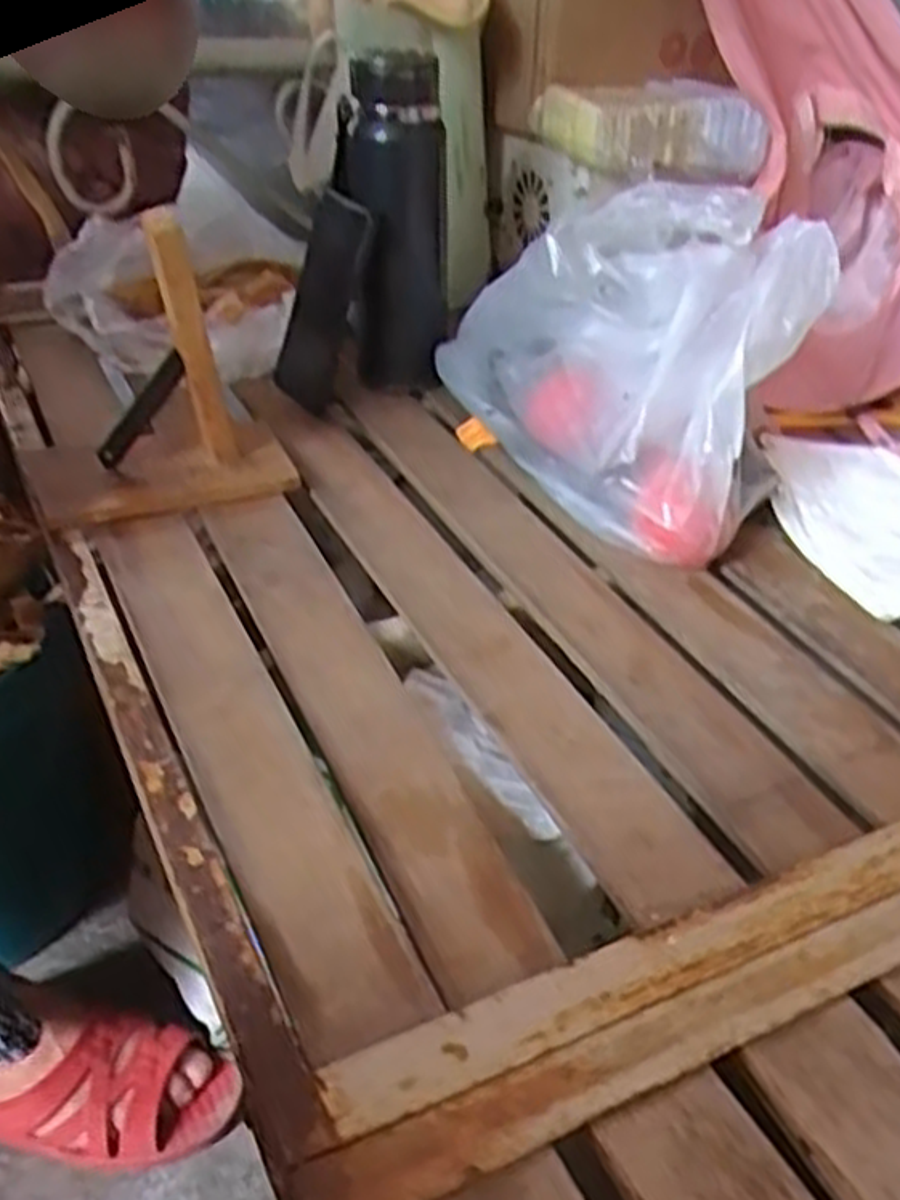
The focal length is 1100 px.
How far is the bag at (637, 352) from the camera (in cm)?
81.1
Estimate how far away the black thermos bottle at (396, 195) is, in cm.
93.4
